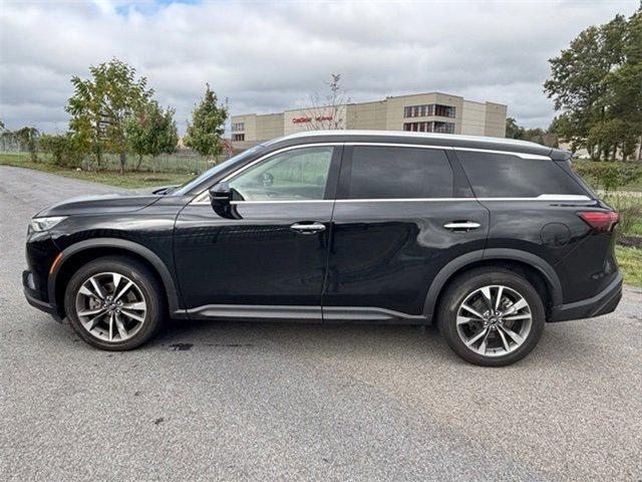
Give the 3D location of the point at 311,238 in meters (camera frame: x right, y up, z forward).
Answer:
(-0.07, 0.02, 3.31)

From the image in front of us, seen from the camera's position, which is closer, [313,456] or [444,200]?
[313,456]

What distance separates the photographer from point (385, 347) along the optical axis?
12.2 ft

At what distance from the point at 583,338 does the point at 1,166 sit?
40.0 meters

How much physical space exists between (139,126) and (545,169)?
937 inches

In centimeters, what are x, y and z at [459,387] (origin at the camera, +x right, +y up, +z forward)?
(99, -104, 311)

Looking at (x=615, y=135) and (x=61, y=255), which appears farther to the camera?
(x=615, y=135)

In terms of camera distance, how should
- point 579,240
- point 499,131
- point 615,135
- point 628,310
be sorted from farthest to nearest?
point 499,131
point 615,135
point 628,310
point 579,240

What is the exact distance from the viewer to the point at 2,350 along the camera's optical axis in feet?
11.4

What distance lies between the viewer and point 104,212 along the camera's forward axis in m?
3.45

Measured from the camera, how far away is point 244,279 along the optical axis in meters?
3.40

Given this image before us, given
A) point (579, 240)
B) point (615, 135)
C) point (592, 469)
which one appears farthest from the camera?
point (615, 135)

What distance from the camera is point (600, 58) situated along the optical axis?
49.9 metres

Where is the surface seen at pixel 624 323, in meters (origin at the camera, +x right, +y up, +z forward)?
(3.05, -0.83, 4.36)

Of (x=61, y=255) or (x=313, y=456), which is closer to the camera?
(x=313, y=456)

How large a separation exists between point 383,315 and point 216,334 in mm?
1542

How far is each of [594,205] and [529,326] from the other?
3.46 feet

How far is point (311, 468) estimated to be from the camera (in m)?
2.25

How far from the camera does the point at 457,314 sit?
11.1ft

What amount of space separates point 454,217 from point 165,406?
2.41 meters

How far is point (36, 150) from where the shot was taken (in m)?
34.8

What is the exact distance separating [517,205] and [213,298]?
2468 mm

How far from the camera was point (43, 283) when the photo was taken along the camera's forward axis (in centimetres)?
352
